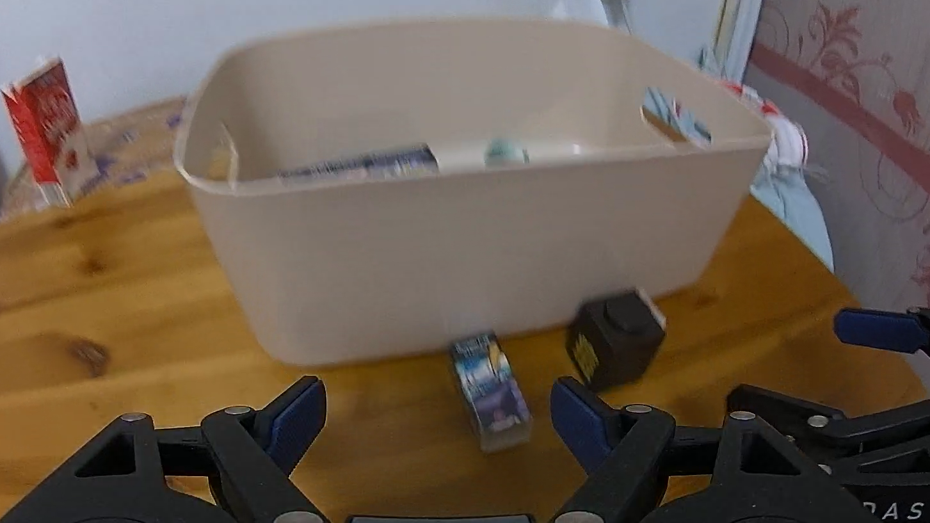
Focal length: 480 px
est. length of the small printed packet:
2 in
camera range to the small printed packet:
8 in
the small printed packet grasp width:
1 in
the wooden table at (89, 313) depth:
10 in
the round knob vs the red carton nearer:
The round knob
